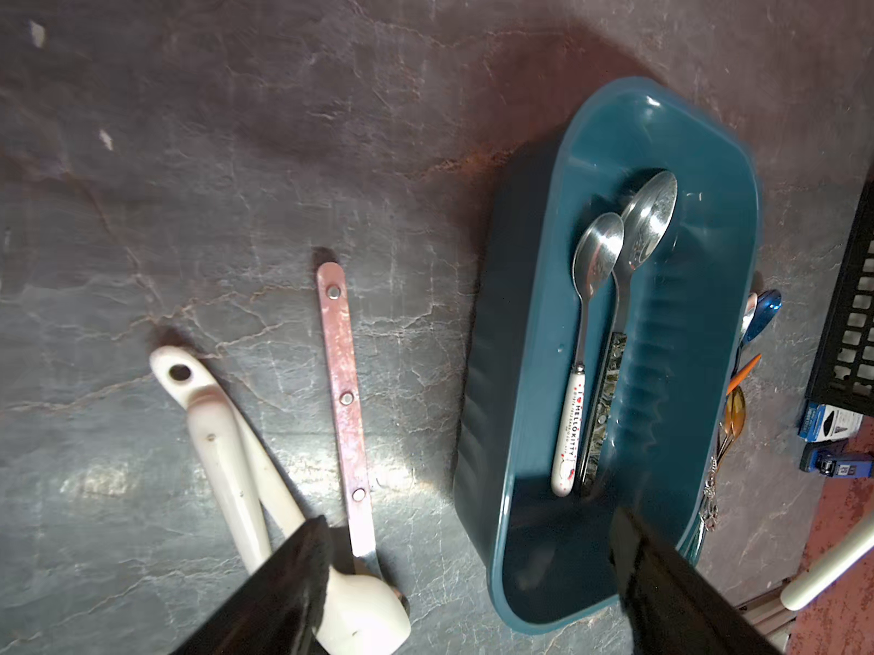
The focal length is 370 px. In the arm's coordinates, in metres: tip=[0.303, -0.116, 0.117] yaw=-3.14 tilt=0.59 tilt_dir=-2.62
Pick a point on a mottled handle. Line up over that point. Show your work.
Mottled handle: at (606, 397)
Going straight down, the gripper lands at: (368, 397)
Gap right in the image ≈ 0.160 m
Gap up in the image ≈ -0.027 m
Image right, in the arm's axes = (cos(yaw), sin(yaw)) = (cos(-3.14), sin(-3.14)) = (-1.000, -0.002)
Image up, in the arm's axes = (-sin(yaw), cos(yaw)) = (0.002, -1.000)
Move = gap right × image right + gap up × image up = 0.160 × (-1.000, -0.002) + (-0.027) × (0.002, -1.000) = (-0.160, 0.027) m
New position = tip + move = (0.303, -0.116) + (-0.160, 0.027) = (0.143, -0.089) m
Length of the move = √((-0.160)² + 0.027²) = 0.162 m
Lined up before moving (within 0.02 m)? 0.162 ≥ 0.02, so no
